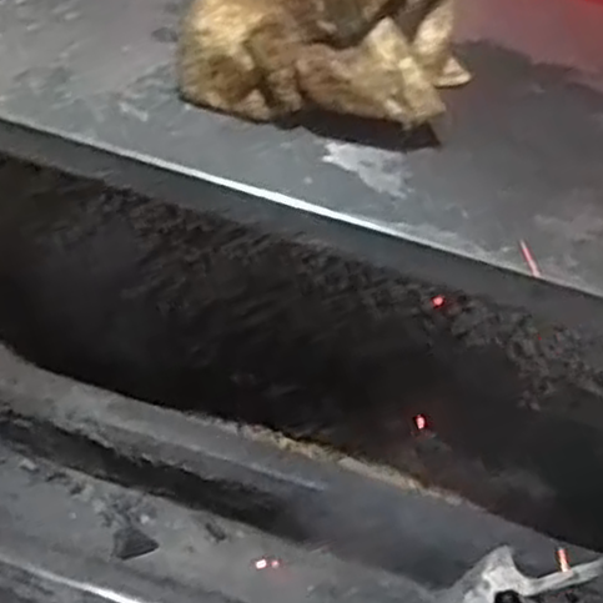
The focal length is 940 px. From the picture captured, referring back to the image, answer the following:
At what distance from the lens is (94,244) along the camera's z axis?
0.794 m

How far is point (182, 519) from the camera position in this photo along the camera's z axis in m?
0.731

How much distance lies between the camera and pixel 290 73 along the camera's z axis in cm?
58.9

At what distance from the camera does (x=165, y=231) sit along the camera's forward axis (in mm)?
761

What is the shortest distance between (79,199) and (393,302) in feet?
0.871

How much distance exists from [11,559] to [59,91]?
310mm

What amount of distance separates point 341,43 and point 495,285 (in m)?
0.193

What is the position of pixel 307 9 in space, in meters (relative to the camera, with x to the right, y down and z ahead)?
(0.003, -0.192, 0.624)

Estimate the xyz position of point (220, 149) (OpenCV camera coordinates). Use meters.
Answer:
(-0.052, -0.097, 0.596)

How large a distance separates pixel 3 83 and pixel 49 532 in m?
0.339

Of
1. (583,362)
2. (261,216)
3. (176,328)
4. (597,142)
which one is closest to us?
(261,216)

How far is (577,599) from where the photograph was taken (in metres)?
0.650

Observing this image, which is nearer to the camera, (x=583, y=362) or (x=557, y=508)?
(x=583, y=362)

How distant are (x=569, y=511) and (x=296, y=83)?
444 mm

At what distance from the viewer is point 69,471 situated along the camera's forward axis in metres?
0.732

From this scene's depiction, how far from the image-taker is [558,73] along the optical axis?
0.689 meters

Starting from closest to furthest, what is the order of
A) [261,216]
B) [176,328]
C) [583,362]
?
[261,216]
[583,362]
[176,328]

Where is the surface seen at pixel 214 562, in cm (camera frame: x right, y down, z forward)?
(-6.7, 19.9, 71.5)

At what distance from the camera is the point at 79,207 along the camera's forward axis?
758 millimetres

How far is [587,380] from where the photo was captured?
74.1 centimetres

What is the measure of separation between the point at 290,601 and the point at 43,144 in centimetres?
37.4

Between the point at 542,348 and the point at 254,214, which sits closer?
the point at 254,214

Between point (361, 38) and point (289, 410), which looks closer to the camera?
point (361, 38)
